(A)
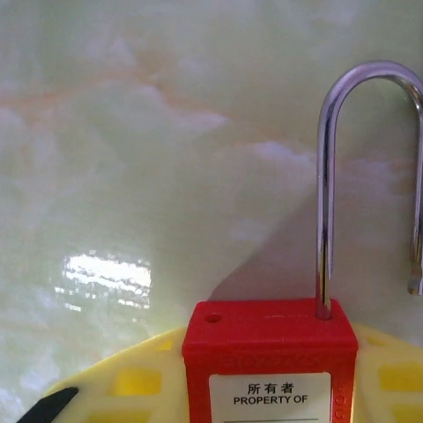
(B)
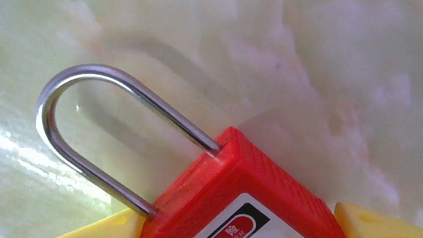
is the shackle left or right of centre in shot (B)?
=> Left
